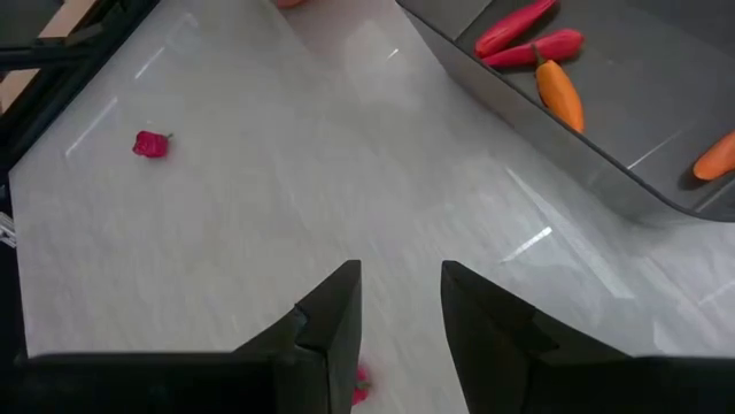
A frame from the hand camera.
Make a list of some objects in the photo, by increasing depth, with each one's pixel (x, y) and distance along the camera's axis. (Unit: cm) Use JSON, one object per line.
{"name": "gray metal tray", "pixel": [655, 79], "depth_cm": 20.7}
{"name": "orange pepper", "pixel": [557, 92], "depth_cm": 21.3}
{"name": "small red pepper", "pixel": [564, 44], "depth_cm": 21.9}
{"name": "small red pepper", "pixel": [361, 392], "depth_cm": 22.9}
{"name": "long red chili pepper", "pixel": [498, 36], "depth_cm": 23.4}
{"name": "small red pepper", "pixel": [148, 144], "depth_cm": 36.7}

